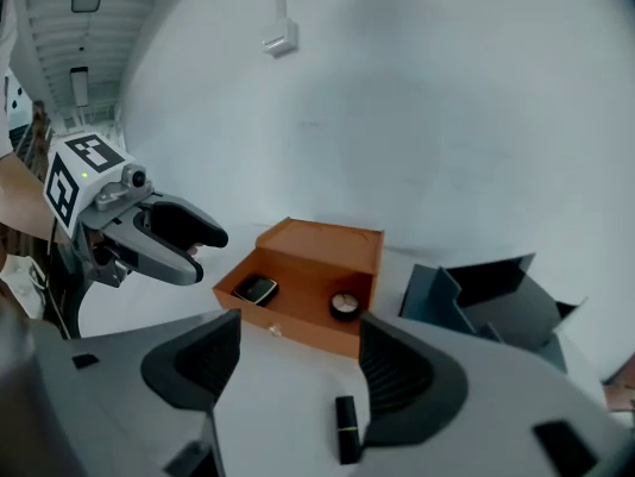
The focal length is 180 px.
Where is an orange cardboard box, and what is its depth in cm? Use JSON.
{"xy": [314, 261], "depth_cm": 31.8}
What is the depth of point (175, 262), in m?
0.127
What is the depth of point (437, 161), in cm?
31.2
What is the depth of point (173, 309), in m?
0.289
